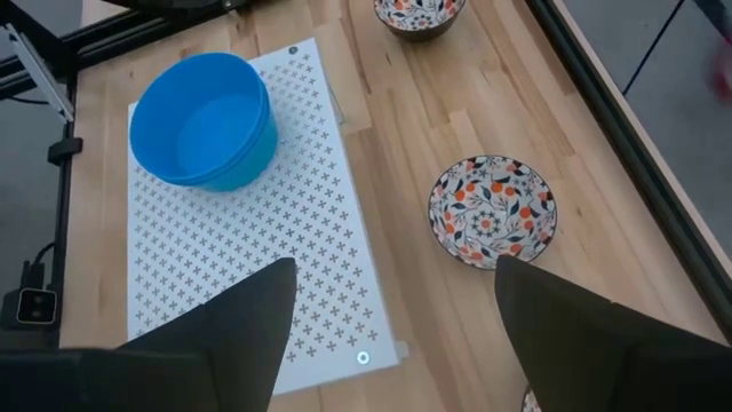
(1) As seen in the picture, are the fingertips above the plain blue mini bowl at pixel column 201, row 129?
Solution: No.
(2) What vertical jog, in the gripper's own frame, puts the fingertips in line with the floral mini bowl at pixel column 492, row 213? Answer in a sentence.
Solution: The gripper's vertical error to the floral mini bowl at pixel column 492, row 213, expressed in its own frame, is 9.4 cm down.
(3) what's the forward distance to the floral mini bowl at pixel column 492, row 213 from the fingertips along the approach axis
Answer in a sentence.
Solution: Along the tool axis, the floral mini bowl at pixel column 492, row 213 sits beyond the tool tip by 28.6 cm.
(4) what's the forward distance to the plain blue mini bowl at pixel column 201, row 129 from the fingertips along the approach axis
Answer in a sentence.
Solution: Along the tool axis, the plain blue mini bowl at pixel column 201, row 129 sits beyond the tool tip by 25.4 cm.
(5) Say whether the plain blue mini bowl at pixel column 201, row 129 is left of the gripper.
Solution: Yes
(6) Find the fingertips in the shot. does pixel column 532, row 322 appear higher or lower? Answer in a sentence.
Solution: Pixel column 532, row 322 is lower in the shot.
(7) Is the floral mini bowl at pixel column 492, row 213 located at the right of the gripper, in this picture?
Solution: Yes
